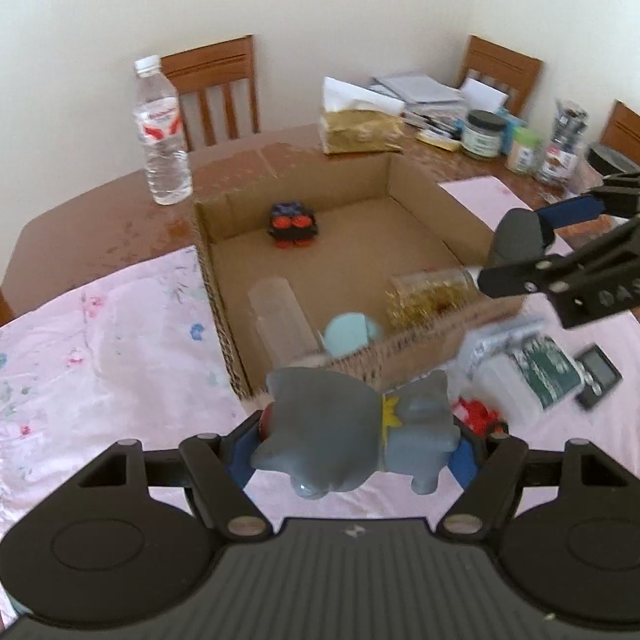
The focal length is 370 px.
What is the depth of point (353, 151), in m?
0.545
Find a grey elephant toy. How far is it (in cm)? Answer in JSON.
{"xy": [330, 430], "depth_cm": 11.9}
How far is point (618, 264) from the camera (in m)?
0.118
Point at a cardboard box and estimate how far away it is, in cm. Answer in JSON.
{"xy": [387, 221], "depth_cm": 41.8}
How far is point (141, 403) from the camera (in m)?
0.274
